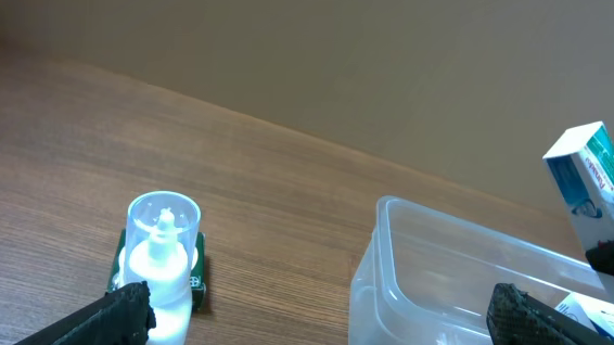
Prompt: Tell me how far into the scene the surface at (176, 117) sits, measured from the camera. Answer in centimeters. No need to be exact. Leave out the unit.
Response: 53

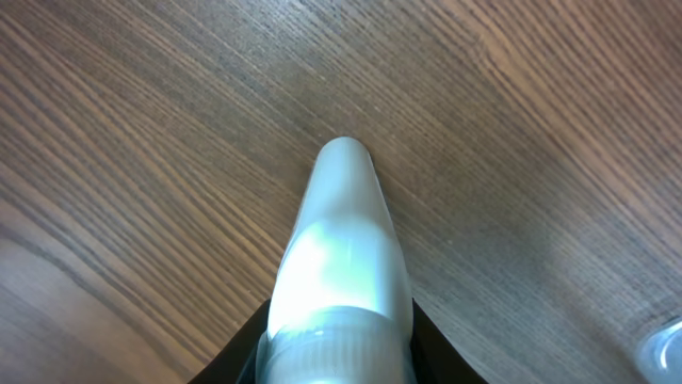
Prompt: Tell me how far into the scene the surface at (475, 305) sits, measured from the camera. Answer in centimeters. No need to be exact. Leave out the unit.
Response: 17

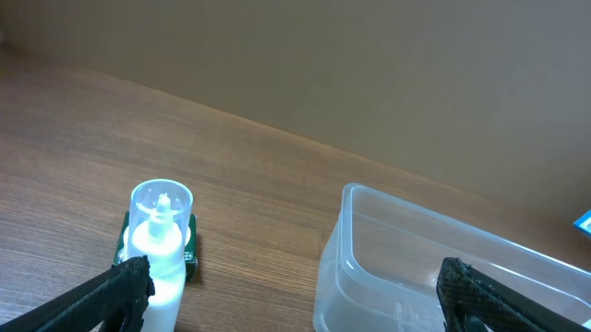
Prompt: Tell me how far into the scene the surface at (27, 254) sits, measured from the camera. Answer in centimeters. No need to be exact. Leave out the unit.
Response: 24

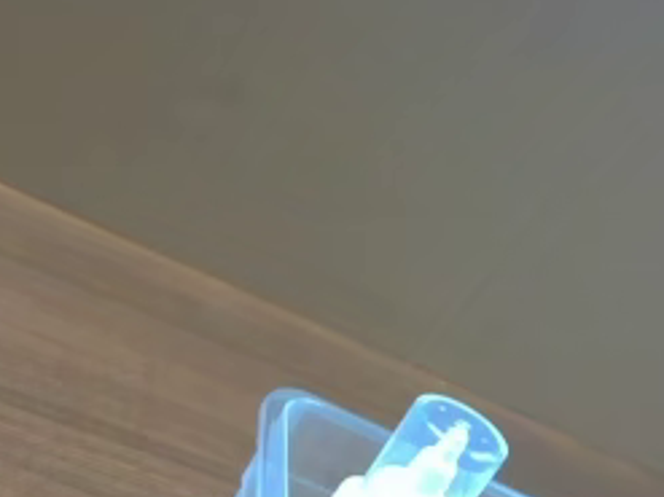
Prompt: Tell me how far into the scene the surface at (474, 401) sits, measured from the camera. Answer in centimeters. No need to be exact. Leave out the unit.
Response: 69

